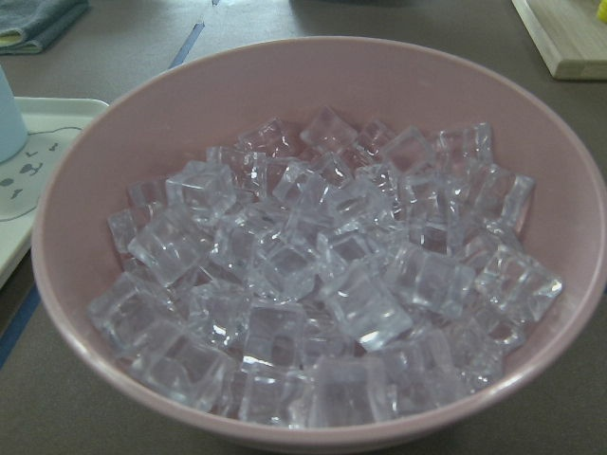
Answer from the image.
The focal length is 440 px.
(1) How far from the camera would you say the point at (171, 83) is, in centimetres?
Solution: Roughly 22.4 centimetres.
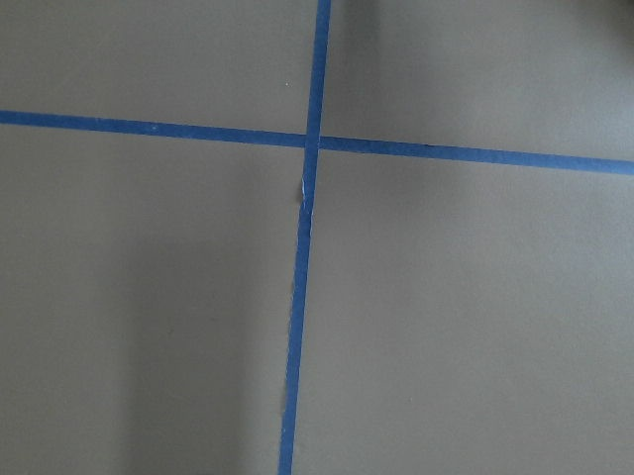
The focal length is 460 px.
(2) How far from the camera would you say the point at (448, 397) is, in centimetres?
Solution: Roughly 34.0 centimetres.
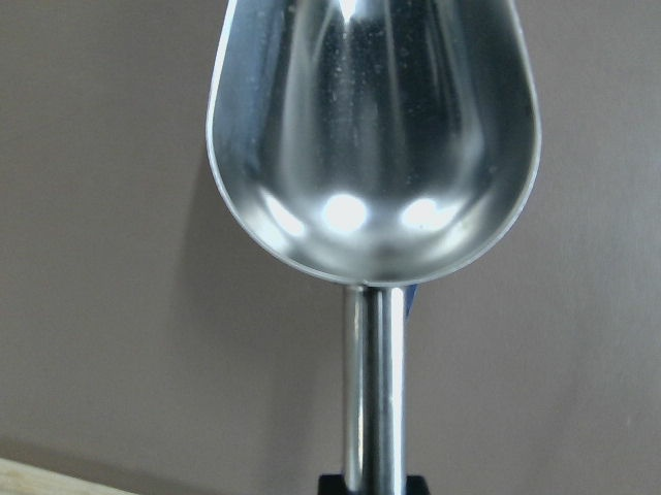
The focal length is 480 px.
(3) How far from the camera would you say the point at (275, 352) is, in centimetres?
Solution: Roughly 23.1 centimetres.
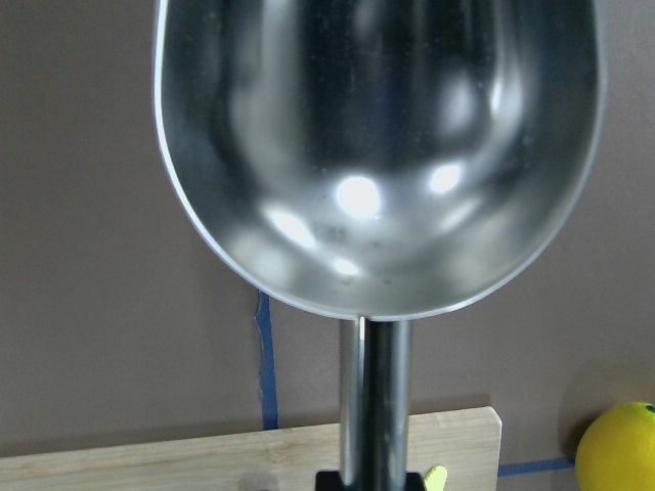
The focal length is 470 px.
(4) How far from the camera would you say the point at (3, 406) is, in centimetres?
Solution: Roughly 28.3 centimetres.
